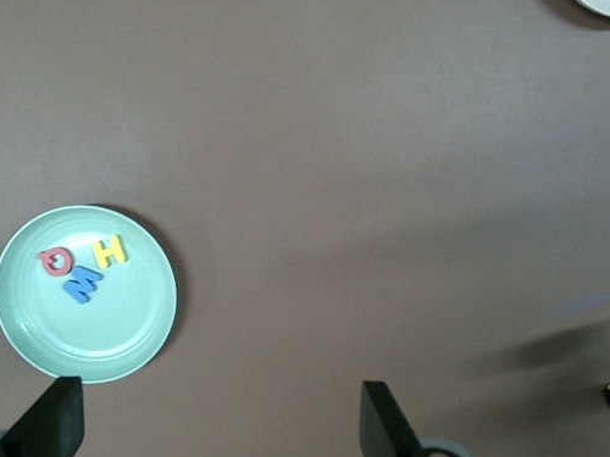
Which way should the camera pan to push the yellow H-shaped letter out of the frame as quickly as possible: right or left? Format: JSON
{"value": "right"}
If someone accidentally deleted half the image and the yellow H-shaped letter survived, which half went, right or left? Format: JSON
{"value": "right"}
